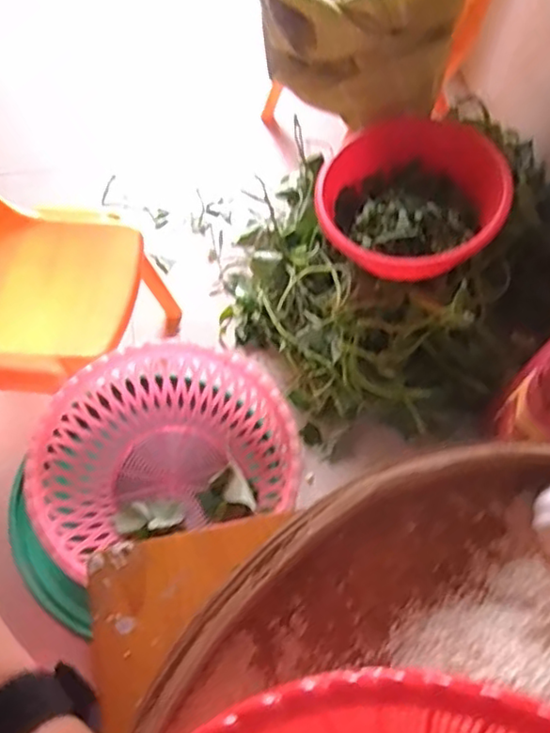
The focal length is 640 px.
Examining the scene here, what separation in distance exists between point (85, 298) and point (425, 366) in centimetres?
59.2

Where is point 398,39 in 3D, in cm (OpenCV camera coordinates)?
(20.9, -56.0, 113.9)

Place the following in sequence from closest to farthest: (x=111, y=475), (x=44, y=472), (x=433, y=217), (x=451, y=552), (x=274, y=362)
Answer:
(x=451, y=552)
(x=44, y=472)
(x=111, y=475)
(x=433, y=217)
(x=274, y=362)

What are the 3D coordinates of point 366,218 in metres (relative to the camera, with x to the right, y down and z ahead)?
(0.152, -0.249, 1.102)

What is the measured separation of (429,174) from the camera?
3.649ft

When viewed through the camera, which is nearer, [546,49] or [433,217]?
[433,217]

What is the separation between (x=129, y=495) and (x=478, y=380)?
2.171 feet

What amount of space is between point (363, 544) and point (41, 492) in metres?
0.34

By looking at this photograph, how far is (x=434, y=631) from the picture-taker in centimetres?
44.6

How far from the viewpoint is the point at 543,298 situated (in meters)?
1.18

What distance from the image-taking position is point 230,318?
126.9 centimetres

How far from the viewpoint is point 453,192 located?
3.632 feet

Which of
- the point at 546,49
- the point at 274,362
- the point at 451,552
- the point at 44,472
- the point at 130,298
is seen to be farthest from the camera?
the point at 546,49

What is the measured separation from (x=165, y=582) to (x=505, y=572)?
0.25 meters

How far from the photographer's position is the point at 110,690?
0.43 meters

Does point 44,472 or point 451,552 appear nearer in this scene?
point 451,552

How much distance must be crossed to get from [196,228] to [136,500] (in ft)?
2.74

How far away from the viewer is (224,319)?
4.147ft

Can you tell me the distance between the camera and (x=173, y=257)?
4.518 feet

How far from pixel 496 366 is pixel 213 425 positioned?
1.894 feet

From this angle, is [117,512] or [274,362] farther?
[274,362]

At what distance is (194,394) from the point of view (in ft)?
2.41

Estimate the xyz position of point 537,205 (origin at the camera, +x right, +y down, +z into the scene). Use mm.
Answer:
(477, -292, 1208)
